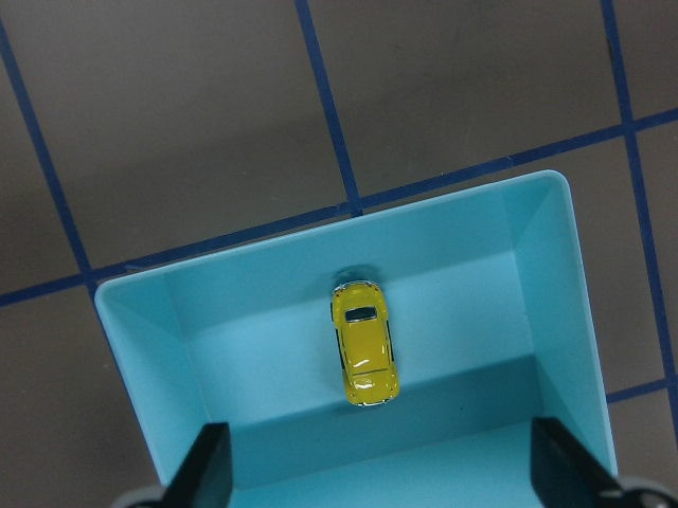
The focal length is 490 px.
[INFO] distance camera to the car: 40.2 centimeters.
[INFO] the car breadth: 4.4 centimeters.
[INFO] the car size along longest axis: 10.8 centimeters.
